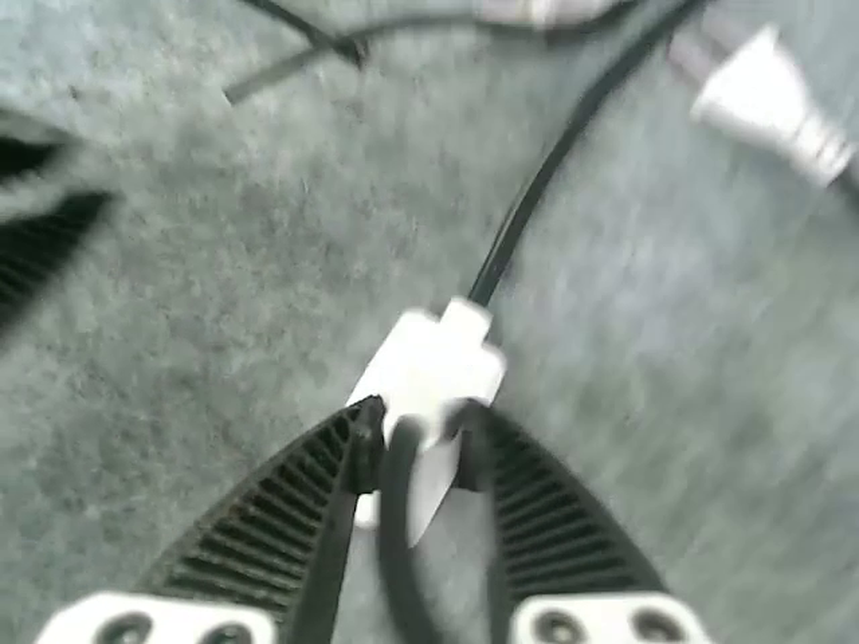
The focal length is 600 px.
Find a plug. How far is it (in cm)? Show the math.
Location: (756, 97)
Edge pixels: (719, 128), (802, 75)
Size in pixels = sqrt((802 - 719)^2 + (128 - 75)^2) = 98 px
Actual size: about 2.5 cm
Distance = focal length * actual size / size in pixels = 600 * 2.5 / 98 = 15.3 cm
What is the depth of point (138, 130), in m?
0.150
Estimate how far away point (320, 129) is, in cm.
15.0
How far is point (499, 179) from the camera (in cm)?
15.0
